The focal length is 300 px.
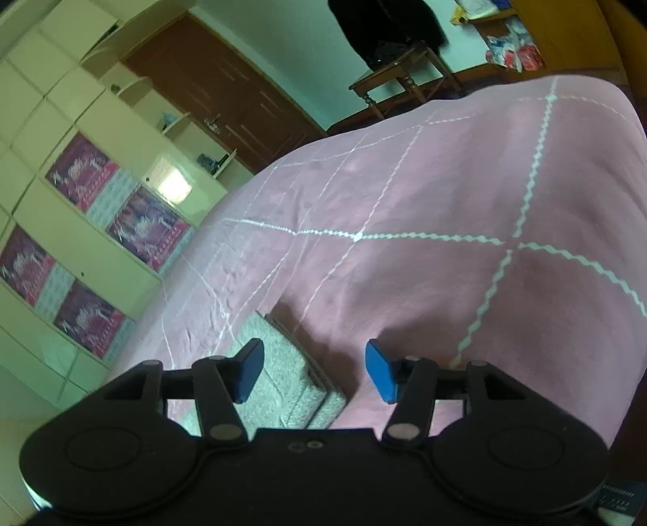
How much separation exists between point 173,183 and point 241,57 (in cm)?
154.0

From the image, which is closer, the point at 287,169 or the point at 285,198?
the point at 285,198

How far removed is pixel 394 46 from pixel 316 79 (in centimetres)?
111.5

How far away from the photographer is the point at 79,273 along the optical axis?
1515 millimetres

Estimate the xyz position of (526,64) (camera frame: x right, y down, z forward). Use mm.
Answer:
(951, -959, 856)

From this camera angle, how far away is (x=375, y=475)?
0.045 m

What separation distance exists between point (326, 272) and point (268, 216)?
0.286m

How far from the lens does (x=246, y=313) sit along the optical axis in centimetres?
33.9

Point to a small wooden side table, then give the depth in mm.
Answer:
(400, 76), 1338 mm

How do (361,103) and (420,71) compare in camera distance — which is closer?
(420,71)

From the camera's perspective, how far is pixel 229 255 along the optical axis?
54.8cm

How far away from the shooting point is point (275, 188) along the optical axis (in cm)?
58.9

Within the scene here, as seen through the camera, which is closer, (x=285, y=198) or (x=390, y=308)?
(x=390, y=308)

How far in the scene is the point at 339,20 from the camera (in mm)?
1379

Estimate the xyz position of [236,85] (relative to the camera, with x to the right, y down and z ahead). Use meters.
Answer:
(-0.745, -1.728, 2.272)

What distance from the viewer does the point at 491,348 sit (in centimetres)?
11.3

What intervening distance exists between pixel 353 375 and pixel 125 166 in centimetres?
207.1

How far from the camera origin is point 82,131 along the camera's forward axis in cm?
136.5

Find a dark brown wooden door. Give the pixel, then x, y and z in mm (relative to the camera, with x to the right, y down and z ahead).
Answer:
[226, 96], at (-823, -1592, 2247)
